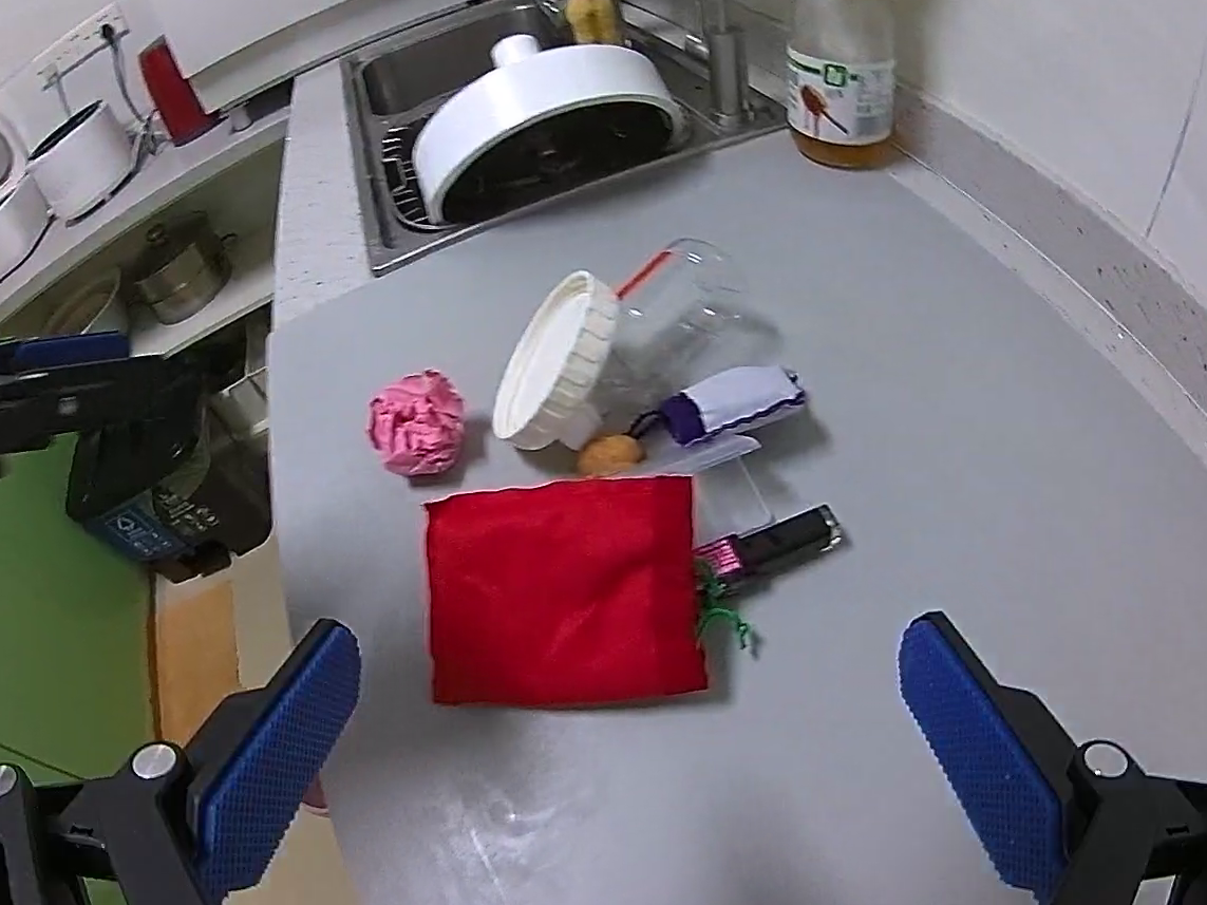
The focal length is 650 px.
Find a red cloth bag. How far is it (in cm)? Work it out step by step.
Position in the image: (563, 589)
Edges: (554, 483), (571, 705)
Size in pixels = sqrt((571 - 554)^2 + (705 - 483)^2) = 223 px
Actual size ≈ 9.5 cm
Depth = focal length * actual size / size in pixels = 650 * 9.5 / 223 = 27.7 cm
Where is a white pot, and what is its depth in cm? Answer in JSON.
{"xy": [533, 85], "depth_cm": 40.2}
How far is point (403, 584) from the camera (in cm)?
31.3
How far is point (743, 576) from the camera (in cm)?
27.4
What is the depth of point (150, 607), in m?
1.265
